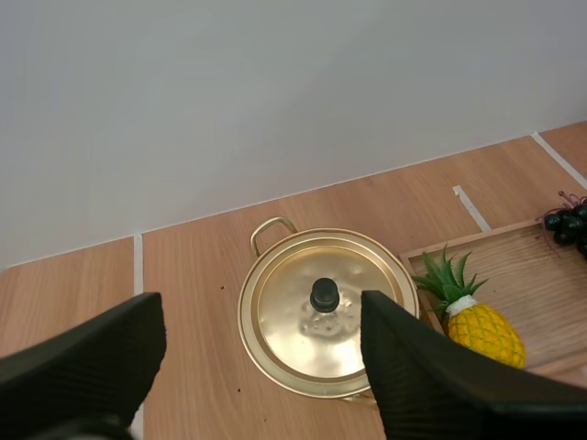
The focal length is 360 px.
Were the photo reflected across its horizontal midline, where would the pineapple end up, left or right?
right

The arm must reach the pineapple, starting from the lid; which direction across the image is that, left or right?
right

